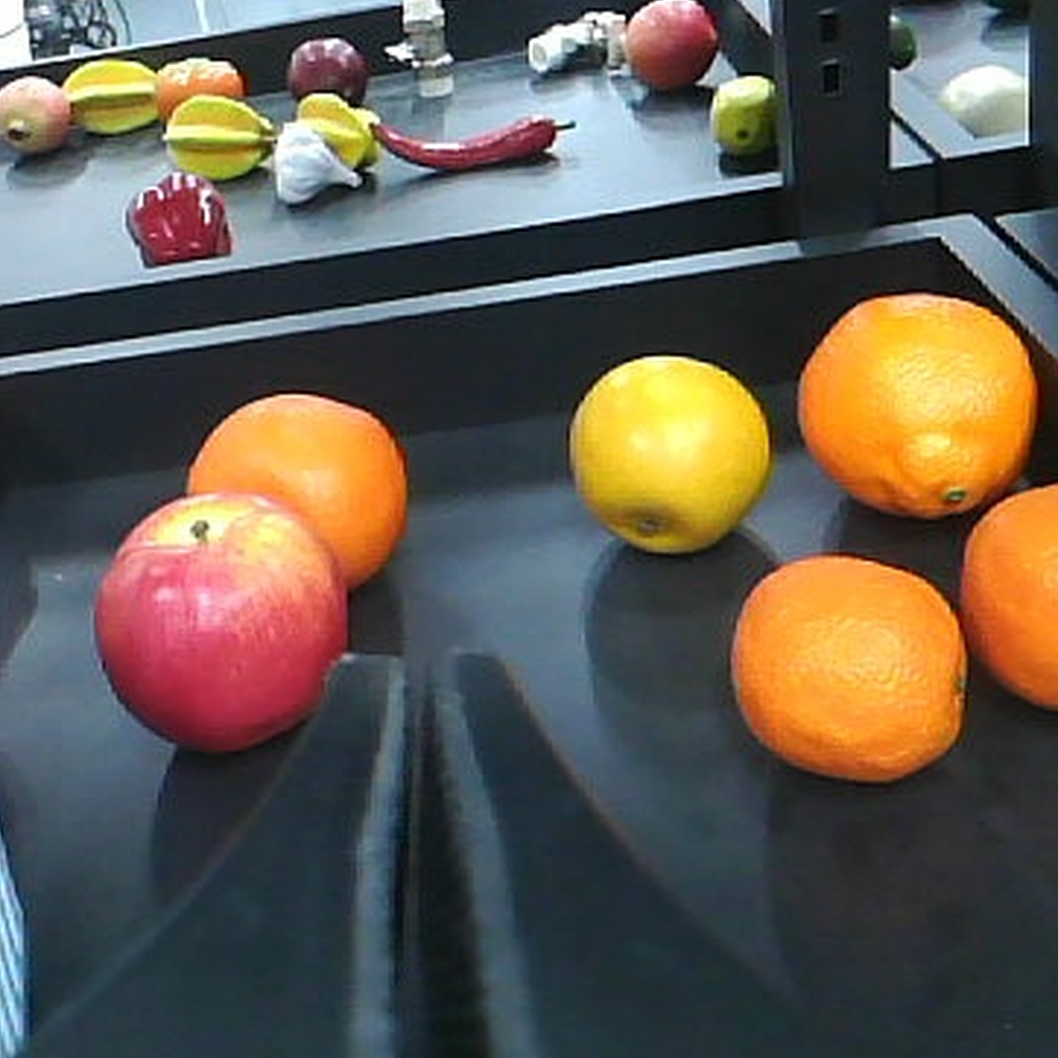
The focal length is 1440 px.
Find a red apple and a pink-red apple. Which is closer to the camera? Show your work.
Red apple: pixel (220, 606), depth ≈ 52.2 cm
Pink-red apple: pixel (33, 118), depth ≈ 143.5 cm
Compare the depths: 52.2 < 143.5
Closer: red apple
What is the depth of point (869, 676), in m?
0.461
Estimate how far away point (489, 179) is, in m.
1.170
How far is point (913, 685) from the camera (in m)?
0.461
